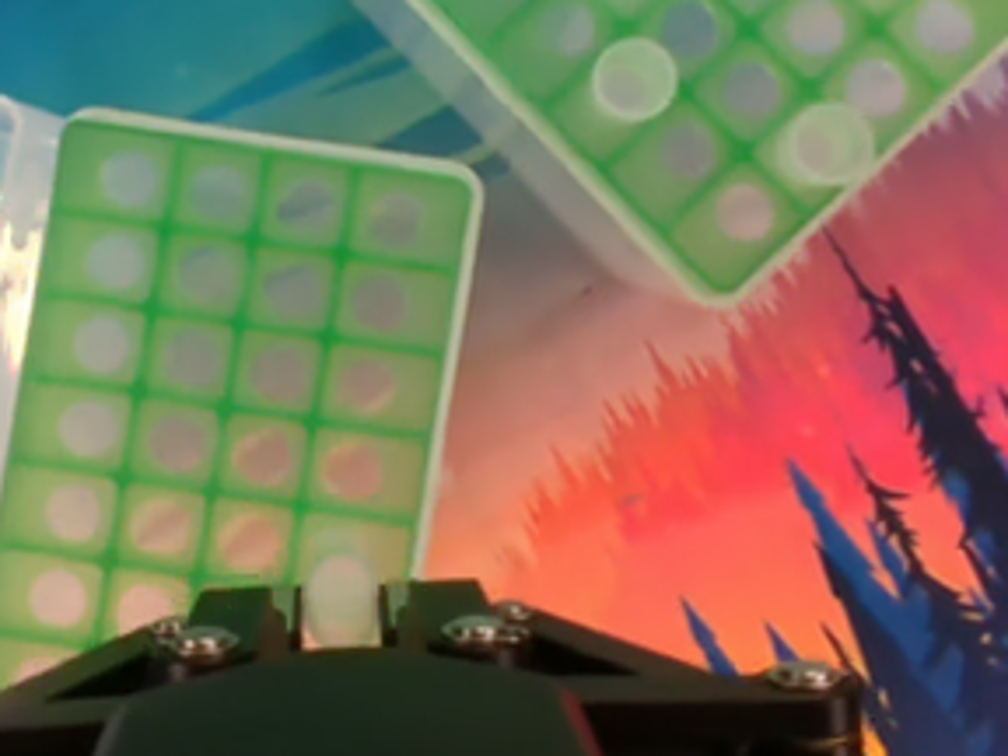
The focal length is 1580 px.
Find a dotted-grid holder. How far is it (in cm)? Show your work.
Position in the image: (253, 264)
Edges: (20, 397), (434, 466)
Apparent size = √((434 - 20)² + (466 - 397)²) = 420 px
True size ≈ 8.3 cm
Depth = focal length · true size / apparent size = 1580 · 8.3 / 420 = 31.2 cm
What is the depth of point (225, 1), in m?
0.451
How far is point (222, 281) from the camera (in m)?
0.313
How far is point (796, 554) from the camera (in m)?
0.439
